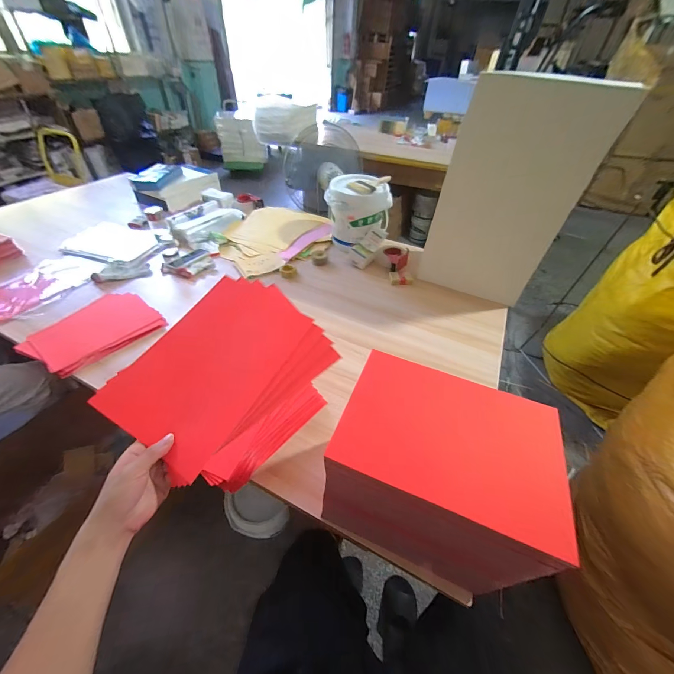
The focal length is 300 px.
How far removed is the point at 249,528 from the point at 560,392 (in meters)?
1.836

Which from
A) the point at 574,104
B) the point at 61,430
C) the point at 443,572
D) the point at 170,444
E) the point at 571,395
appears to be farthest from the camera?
the point at 571,395

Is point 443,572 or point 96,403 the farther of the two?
point 443,572

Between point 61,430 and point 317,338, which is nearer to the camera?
point 317,338

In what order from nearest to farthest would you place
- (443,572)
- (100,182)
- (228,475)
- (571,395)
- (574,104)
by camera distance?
(443,572), (228,475), (574,104), (571,395), (100,182)

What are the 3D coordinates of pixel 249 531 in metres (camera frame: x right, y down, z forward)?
(-0.319, 0.707, 1.072)

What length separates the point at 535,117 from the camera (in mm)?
788

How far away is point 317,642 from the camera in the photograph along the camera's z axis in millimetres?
479

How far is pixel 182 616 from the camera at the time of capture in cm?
103.5

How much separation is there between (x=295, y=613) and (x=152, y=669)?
35.61 inches

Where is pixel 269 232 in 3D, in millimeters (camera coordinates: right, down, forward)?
(-317, -490, 1381)

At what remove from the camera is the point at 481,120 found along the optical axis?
0.849m

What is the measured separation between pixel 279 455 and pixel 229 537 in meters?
0.807

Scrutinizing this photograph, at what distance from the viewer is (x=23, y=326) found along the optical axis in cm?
93.8

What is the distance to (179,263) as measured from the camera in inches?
48.81

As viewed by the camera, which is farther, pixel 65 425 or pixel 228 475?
pixel 65 425

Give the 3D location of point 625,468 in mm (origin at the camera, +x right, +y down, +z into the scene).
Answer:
(860, 392, 880)

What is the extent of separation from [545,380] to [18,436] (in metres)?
2.556

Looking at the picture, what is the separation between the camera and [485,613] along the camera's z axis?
43.62 inches

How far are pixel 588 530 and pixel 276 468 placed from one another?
1060mm

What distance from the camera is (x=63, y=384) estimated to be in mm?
1062

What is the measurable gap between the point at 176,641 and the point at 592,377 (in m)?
2.169

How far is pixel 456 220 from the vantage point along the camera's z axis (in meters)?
1.033
